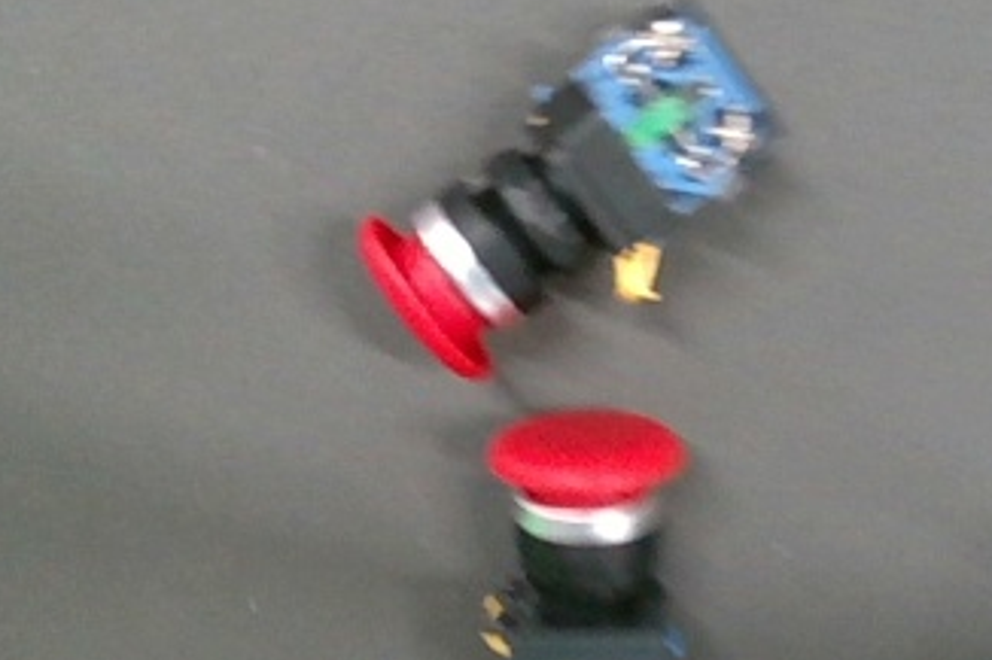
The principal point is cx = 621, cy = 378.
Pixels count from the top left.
**In the camera's frame, with x right, y down, z forward, what is the (x, y, z) position of the red-capped button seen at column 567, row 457 in cm?**
(-1.0, 1.5, 22.5)

